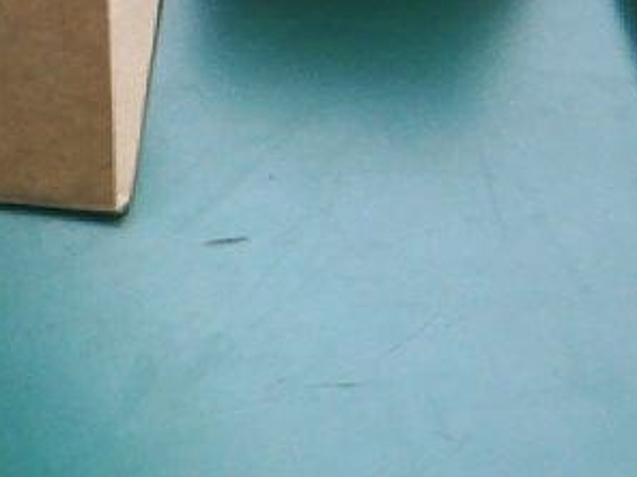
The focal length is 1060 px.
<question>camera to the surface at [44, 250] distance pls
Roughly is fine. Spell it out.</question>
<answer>two hundred thirty-seven millimetres</answer>
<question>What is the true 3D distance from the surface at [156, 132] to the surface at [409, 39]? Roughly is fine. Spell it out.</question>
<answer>sixty-five millimetres</answer>
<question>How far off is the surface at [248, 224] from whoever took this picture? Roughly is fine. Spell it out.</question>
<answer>two hundred forty-two millimetres</answer>
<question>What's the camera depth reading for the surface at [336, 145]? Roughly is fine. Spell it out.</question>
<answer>two hundred fifty millimetres</answer>
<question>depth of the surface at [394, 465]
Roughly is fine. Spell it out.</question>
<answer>two hundred twenty-three millimetres</answer>
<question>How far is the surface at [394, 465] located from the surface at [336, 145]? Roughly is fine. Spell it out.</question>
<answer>seventy-six millimetres</answer>
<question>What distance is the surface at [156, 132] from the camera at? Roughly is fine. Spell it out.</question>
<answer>two hundred fifty millimetres</answer>
